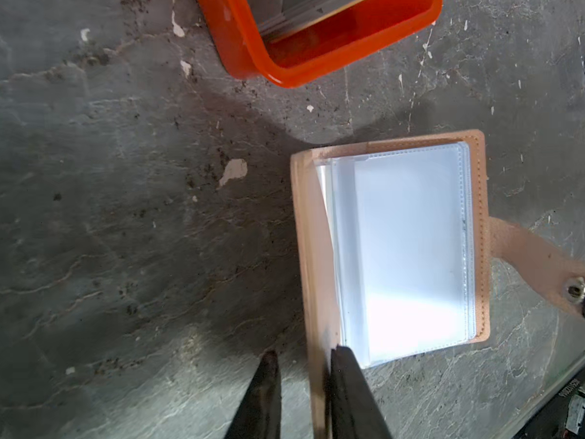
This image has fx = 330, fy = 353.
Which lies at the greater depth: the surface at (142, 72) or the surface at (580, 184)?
surface at (580, 184)
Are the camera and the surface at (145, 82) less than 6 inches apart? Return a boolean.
True
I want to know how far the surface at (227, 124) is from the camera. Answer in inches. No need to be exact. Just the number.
5
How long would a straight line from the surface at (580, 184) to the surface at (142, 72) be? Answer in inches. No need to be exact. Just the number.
17
